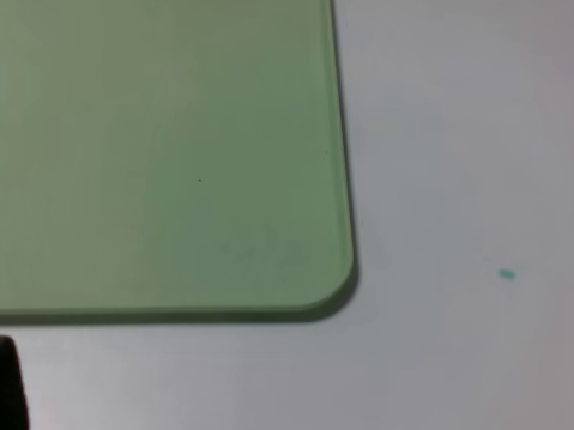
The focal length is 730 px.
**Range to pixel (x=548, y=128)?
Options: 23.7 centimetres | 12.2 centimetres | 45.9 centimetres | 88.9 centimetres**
45.9 centimetres

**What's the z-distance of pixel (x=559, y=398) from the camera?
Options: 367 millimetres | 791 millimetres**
367 millimetres

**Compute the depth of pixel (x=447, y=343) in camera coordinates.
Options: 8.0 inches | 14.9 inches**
14.9 inches

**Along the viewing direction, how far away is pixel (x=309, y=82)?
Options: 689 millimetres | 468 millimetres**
468 millimetres

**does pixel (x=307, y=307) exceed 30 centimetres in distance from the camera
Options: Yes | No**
Yes

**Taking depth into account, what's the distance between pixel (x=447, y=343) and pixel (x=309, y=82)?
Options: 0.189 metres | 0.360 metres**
0.189 metres

